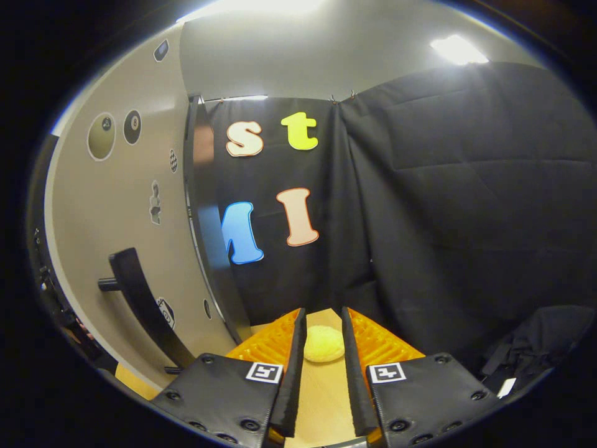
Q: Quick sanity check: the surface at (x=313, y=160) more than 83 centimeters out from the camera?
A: no
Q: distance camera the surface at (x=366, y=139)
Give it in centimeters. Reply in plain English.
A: The camera sees the surface at (x=366, y=139) at a depth of 39.4 centimeters.
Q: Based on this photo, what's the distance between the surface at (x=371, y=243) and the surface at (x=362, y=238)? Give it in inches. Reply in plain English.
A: The surface at (x=371, y=243) and the surface at (x=362, y=238) sit about 1.1 inches from each other.
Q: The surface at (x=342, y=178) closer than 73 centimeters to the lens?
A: yes
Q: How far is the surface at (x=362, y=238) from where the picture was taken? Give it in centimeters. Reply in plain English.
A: The camera is separated from the surface at (x=362, y=238) by 43.9 centimeters.
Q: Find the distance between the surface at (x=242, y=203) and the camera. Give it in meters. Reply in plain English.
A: Seen from the camera, the surface at (x=242, y=203) lies at a depth of 0.387 meters.
